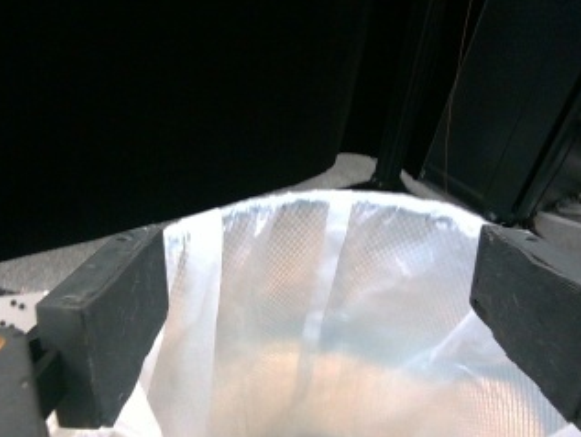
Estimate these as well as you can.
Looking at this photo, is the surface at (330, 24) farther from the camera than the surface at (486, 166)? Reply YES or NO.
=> NO.
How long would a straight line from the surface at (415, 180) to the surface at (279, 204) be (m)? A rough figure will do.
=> 1.8
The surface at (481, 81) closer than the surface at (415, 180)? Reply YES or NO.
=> YES.
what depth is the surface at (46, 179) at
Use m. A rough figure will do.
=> 1.1
